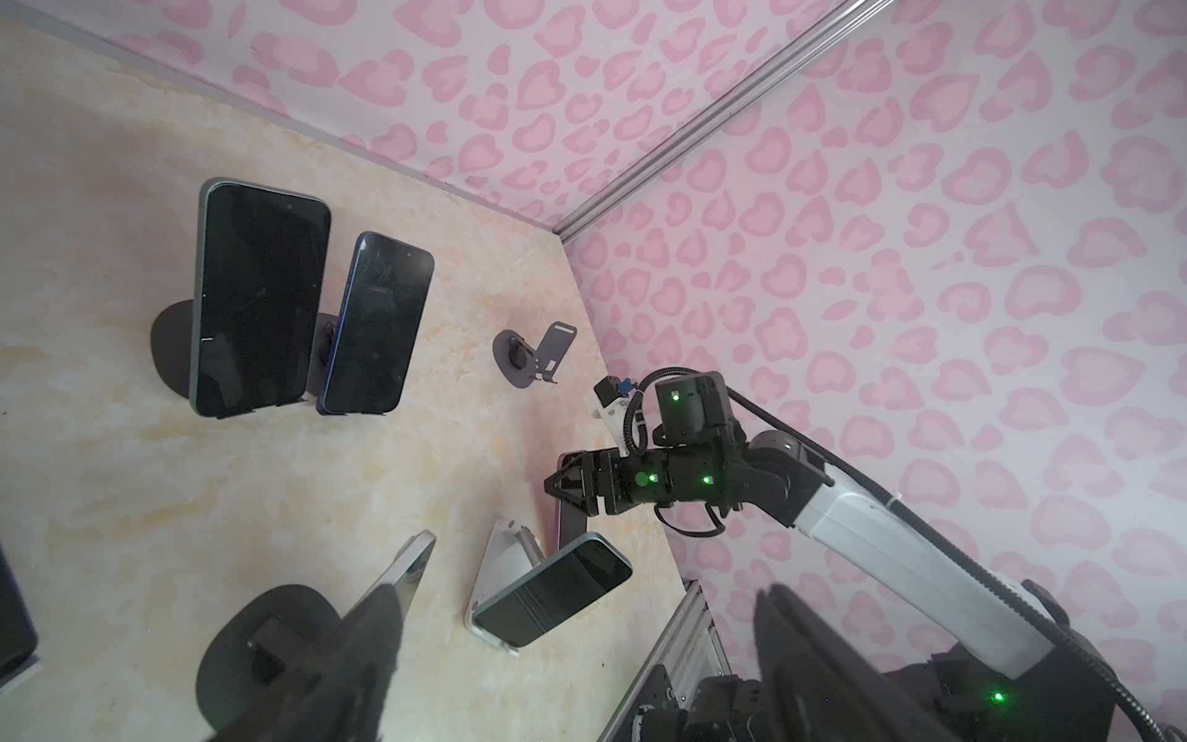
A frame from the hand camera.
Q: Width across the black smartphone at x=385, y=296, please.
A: Approximately 6.5 cm.
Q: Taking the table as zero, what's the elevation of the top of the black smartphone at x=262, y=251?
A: Approximately 13.7 cm.
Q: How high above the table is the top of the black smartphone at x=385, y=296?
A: Approximately 11.1 cm.
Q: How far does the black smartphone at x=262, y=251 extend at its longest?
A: Approximately 14.4 cm.
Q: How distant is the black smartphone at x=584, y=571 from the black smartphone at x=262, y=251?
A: Approximately 33.0 cm.
